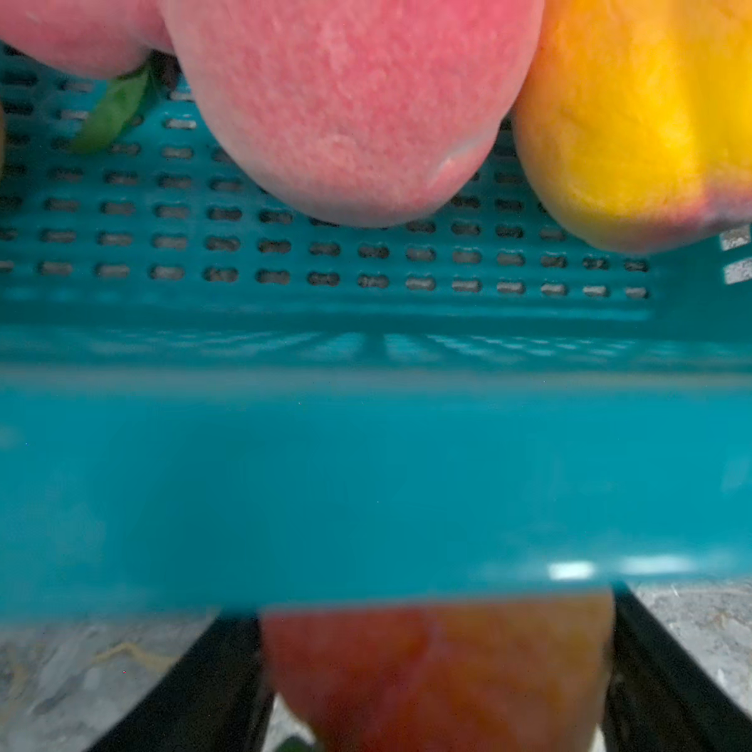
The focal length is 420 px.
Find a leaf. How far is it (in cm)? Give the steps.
Location: (118, 105)
Opposite edges: (86, 153), (145, 64)
Apparent span = sqrt((145 - 86)**2 + (153 - 64)**2) = 107 px
Actual span ~ 3.0 cm
Depth = focal length * actual span / apparent span = 420 * 3.0 / 107 = 11.8 cm
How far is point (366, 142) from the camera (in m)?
0.08
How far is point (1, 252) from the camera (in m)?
0.12
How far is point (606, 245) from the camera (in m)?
0.12
